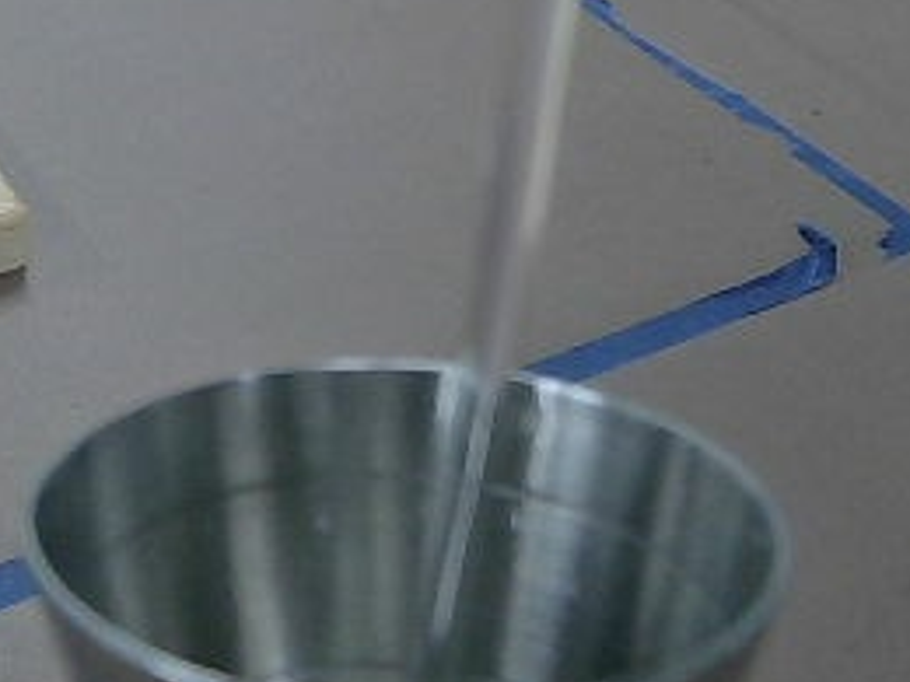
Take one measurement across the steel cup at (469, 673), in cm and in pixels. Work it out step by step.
True size ≈ 4.9 cm
Edges: (71, 673), (740, 673)
Apparent size = 740 − 71 = 669 px
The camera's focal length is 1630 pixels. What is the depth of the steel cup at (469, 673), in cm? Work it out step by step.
Depth = focal length × true size / apparent size = 1630 × 4.9 / 669 = 11.9 cm
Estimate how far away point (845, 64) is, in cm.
54.1
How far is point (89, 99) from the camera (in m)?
0.467
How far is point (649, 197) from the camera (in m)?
0.460
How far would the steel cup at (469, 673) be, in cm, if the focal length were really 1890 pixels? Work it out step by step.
Depth = focal length × true size / apparent size = 1890 × 4.9 / 669 = 13.8 cm
